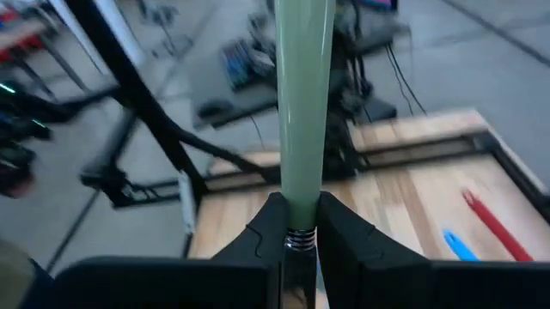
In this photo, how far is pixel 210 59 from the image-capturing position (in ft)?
4.16

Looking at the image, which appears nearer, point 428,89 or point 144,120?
point 144,120

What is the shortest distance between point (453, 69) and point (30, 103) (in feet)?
9.14

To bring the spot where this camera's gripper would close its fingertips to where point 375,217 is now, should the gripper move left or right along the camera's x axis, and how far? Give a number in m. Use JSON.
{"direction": "right", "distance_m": 0.206}

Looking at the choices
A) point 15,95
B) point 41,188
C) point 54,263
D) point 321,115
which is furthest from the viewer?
point 41,188

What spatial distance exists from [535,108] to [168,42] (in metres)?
4.27

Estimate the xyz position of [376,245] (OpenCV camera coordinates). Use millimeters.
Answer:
(24, 21, 65)

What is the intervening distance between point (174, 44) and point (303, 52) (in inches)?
176.93

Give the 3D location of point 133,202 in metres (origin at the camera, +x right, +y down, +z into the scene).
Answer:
(-0.409, 0.134, 0.799)

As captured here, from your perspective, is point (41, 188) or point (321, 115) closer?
point (321, 115)

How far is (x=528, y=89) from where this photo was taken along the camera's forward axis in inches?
77.94

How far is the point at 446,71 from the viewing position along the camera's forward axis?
2.35m

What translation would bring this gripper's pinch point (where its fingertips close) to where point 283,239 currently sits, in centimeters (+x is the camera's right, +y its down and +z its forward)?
(-0.9, 0.2, -4.1)

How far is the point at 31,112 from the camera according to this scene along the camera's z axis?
551 mm

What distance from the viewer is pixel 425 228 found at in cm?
55.6

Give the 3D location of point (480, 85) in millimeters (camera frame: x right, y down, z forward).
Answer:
(1592, -545, 2128)

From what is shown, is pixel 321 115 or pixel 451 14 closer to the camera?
pixel 321 115

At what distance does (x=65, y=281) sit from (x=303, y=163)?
67mm

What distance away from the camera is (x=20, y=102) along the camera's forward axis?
1.734 ft

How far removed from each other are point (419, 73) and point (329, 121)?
225.1cm

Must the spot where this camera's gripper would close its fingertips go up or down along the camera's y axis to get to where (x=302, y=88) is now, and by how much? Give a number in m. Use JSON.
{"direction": "up", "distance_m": 0.038}

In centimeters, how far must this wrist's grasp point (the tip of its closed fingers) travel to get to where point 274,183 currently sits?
62.1

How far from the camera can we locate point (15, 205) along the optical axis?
2.39 m

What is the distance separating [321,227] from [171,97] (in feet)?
10.84

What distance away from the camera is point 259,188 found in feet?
2.43

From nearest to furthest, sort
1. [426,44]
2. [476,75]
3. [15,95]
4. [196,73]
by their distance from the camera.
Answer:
[15,95], [196,73], [476,75], [426,44]

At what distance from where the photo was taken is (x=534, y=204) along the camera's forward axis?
1.743 feet
